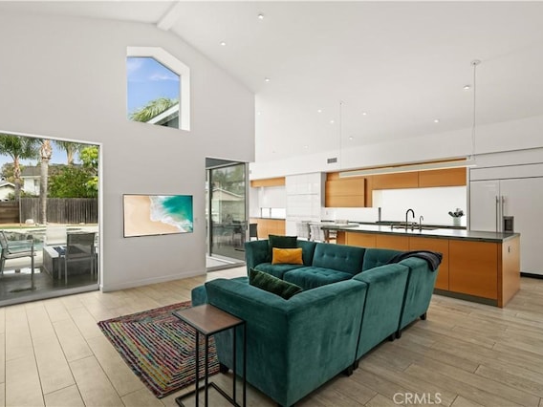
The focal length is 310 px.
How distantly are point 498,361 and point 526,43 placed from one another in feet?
12.8

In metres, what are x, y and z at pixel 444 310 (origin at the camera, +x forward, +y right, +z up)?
(3.95, 2.22, -1.39)

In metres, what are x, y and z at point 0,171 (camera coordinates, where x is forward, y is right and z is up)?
(4.10, -3.62, 0.43)

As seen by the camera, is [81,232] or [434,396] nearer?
[434,396]

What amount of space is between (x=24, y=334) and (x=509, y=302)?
604cm

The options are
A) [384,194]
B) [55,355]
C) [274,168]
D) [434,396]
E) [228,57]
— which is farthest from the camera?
[274,168]

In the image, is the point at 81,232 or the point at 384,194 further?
the point at 384,194

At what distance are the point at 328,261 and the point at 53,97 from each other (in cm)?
455

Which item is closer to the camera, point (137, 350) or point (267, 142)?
point (137, 350)

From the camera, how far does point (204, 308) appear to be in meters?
2.24

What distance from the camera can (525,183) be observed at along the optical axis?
5.76 meters

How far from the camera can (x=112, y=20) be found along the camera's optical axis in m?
4.86

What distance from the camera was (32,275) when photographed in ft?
14.5

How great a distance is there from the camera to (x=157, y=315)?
12.2 ft

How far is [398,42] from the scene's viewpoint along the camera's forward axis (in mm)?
4305

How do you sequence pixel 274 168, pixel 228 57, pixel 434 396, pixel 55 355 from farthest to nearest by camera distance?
pixel 274 168 → pixel 228 57 → pixel 55 355 → pixel 434 396

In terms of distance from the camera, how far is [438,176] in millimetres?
7126

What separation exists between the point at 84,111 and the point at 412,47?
4863 mm

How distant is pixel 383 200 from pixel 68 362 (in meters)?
7.91

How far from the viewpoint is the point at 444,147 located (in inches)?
264

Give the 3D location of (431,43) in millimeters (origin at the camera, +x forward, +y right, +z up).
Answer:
(4188, 2187, 2188)

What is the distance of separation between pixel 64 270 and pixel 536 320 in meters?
6.42

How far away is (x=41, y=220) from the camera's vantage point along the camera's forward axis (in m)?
4.41
